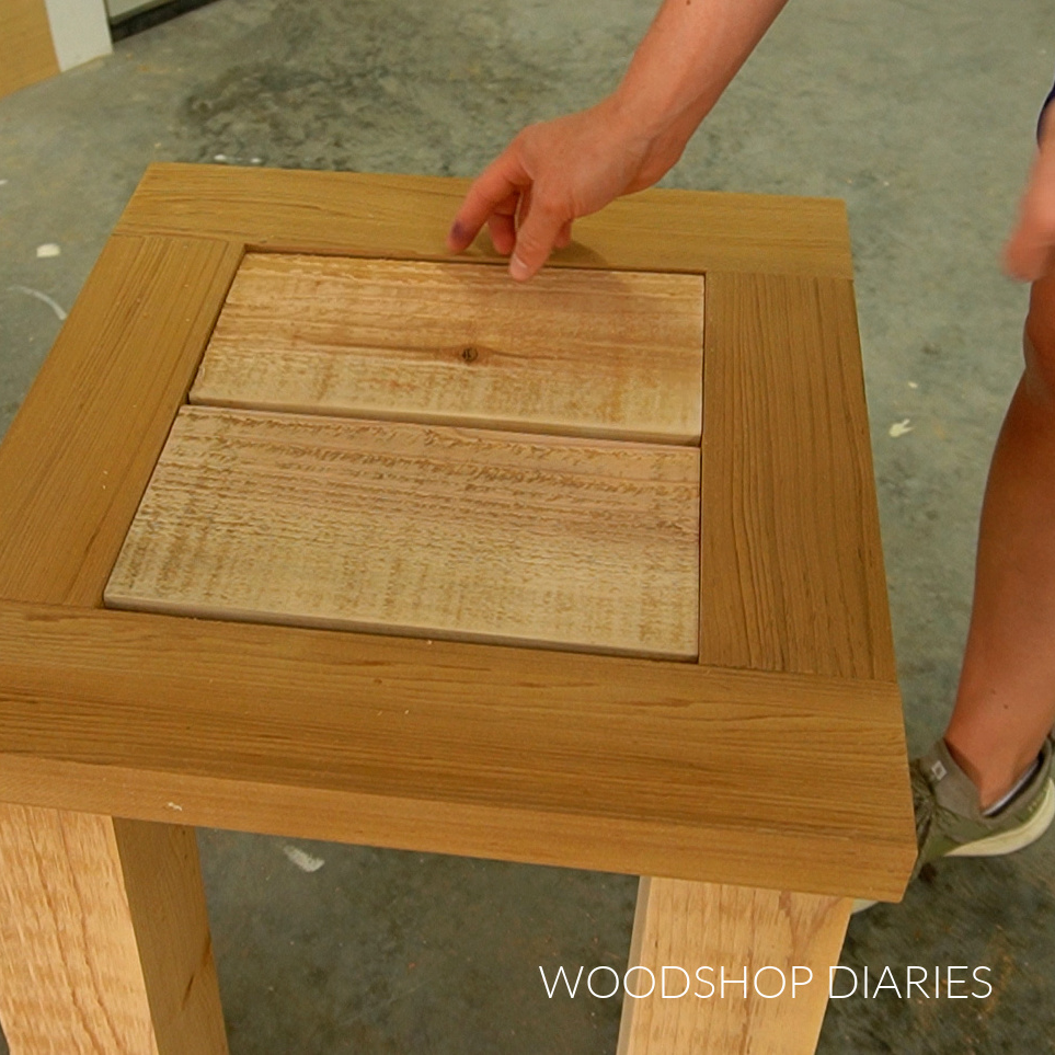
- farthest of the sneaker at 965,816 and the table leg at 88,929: The sneaker
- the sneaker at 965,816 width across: 3in
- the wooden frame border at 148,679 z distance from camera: 43in
